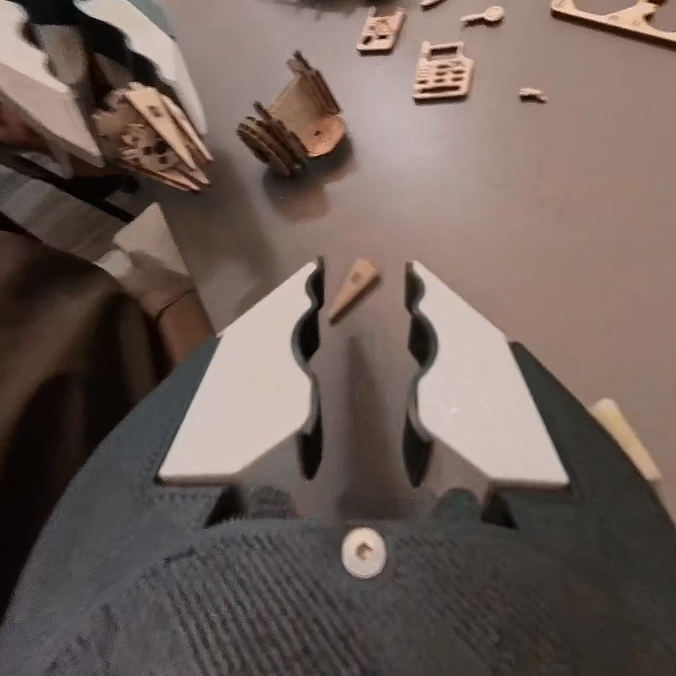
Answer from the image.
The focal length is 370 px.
Estimate depth: the half-built spool-like assembly at (292, 131).
1) 169mm
2) 86mm
3) 333mm
4) 657mm
Answer: 1
Estimate the camera's range to the spot at pixel (83, 56).
1) 328mm
2) 186mm
Answer: 2
From the camera's point of view, which is nearer: the spot at pixel (255, 488) or the spot at pixel (215, 65)?
1) the spot at pixel (255, 488)
2) the spot at pixel (215, 65)
Answer: 1
Find the distance between the spot at pixel (560, 405) and the camera.
1) 115mm
2) 75mm
3) 176mm
Answer: 2
Judge whether the spot at pixel (532, 45) lies more than 270mm away from the camera.
1) Yes
2) No
Answer: 2
Could you estimate how far the spot at pixel (591, 40) is from the camera?
1) 150mm
2) 73mm
Answer: 1
Under 270mm from the camera, the spot at pixel (151, 30)?
1) Yes
2) No
Answer: 1
